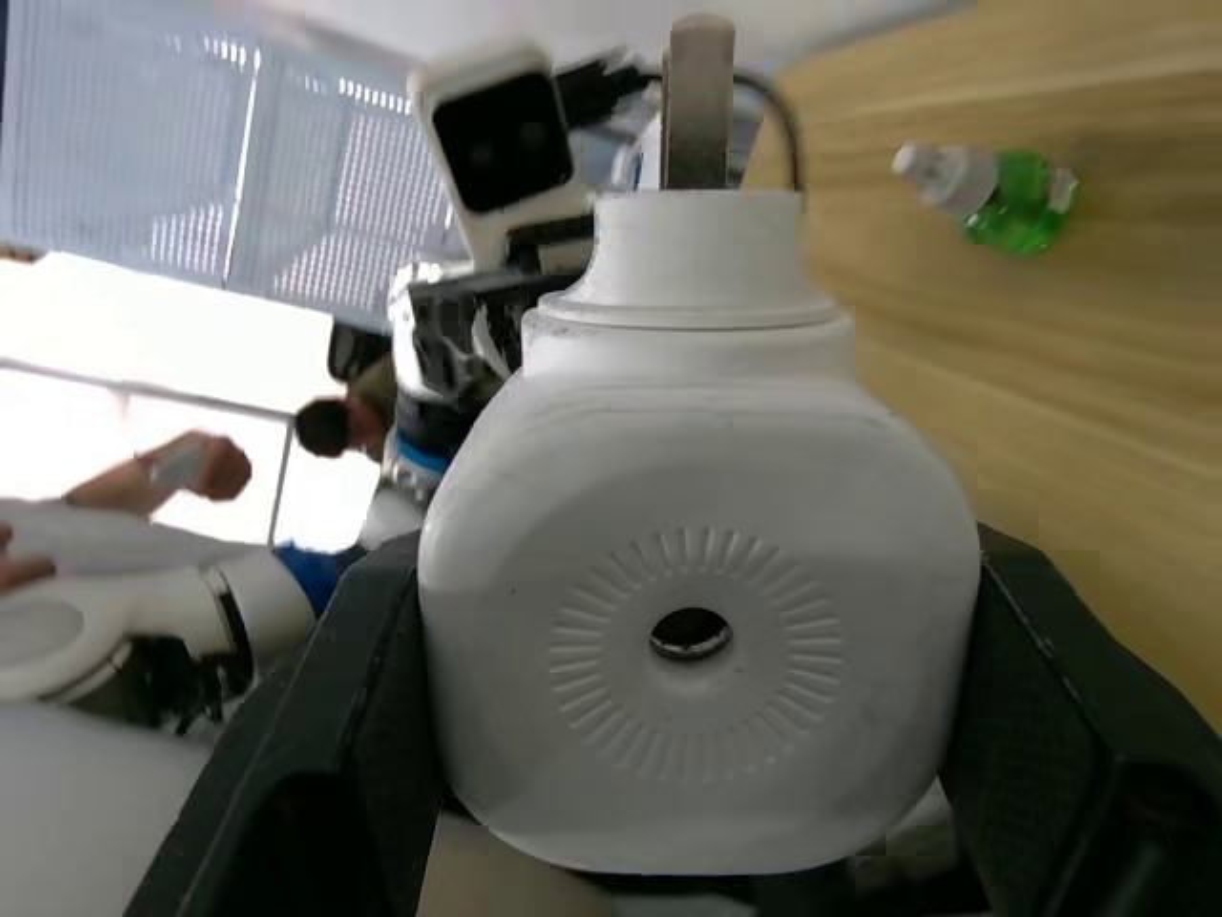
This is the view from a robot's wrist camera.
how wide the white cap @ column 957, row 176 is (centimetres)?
approx. 2.4 cm
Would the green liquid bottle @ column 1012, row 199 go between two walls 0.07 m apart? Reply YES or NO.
YES
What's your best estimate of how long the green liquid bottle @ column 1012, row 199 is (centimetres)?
approx. 8.1 cm
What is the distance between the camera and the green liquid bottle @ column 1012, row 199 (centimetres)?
approx. 32.3 cm
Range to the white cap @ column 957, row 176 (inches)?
approx. 12.3 in
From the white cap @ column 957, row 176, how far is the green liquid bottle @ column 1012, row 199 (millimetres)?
approx. 31 mm
